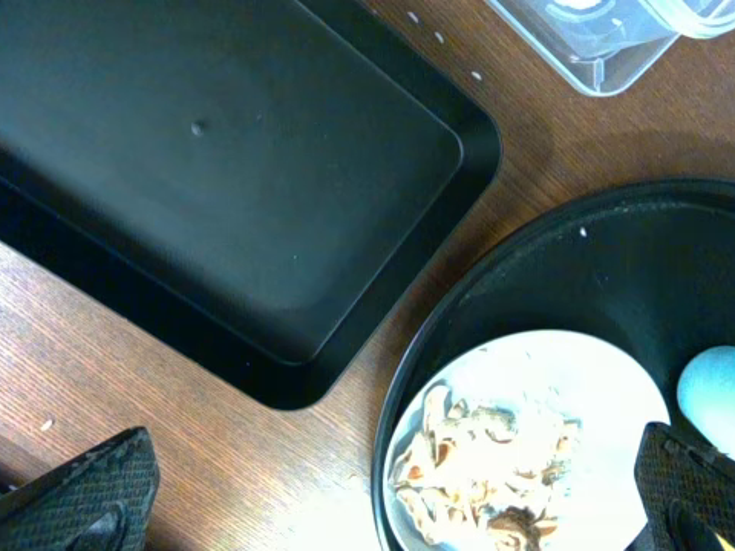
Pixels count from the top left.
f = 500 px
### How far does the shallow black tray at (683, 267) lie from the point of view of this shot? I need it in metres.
The shallow black tray at (683, 267) lies at roughly 0.316 m from the camera.

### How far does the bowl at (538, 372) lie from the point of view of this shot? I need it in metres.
The bowl lies at roughly 0.311 m from the camera.

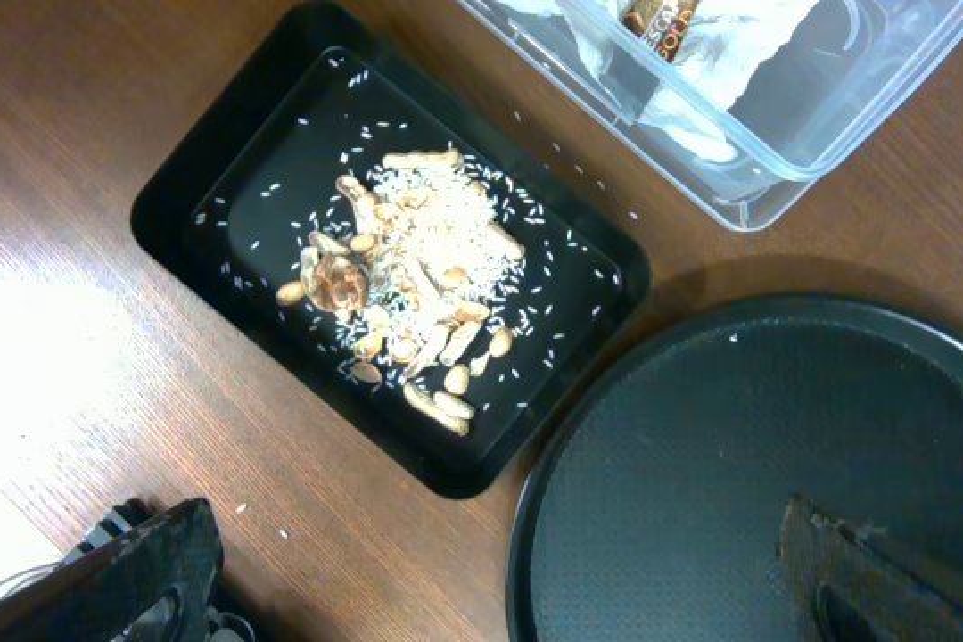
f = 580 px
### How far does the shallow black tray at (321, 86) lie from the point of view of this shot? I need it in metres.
The shallow black tray at (321, 86) lies at roughly 0.380 m from the camera.

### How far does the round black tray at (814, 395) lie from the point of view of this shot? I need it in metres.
The round black tray at (814, 395) lies at roughly 0.370 m from the camera.

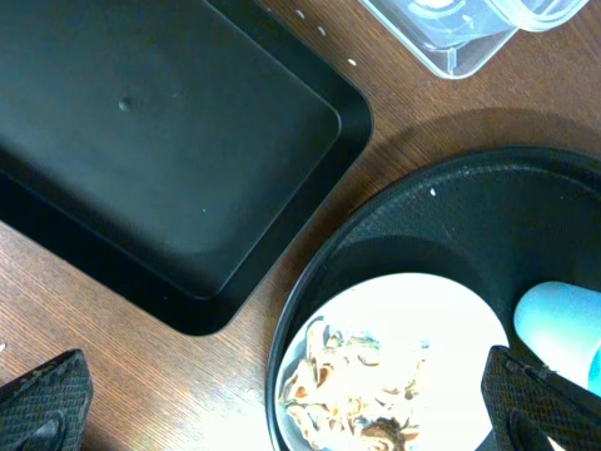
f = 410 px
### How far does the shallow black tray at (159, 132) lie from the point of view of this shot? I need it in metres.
The shallow black tray at (159, 132) lies at roughly 0.271 m from the camera.

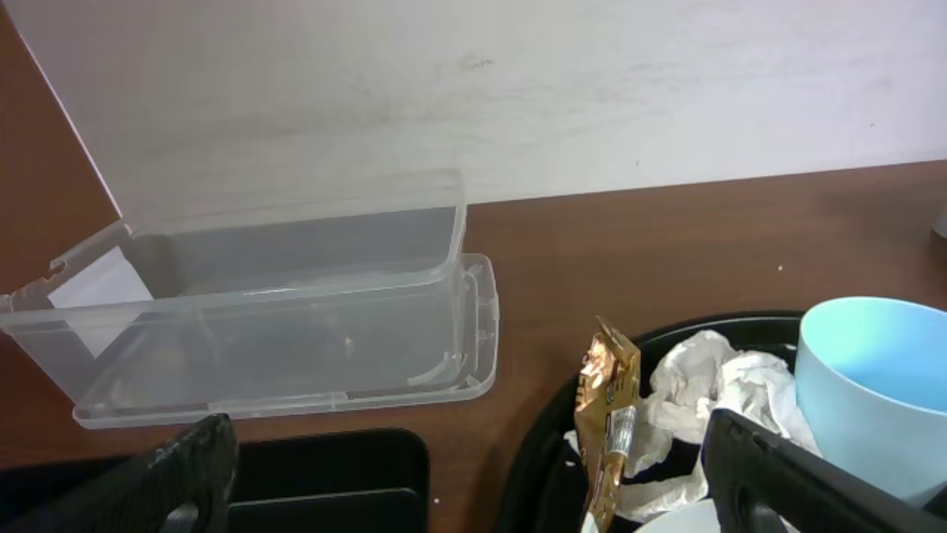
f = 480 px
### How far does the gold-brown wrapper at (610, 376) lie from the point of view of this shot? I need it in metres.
The gold-brown wrapper at (610, 376) lies at roughly 0.282 m from the camera.

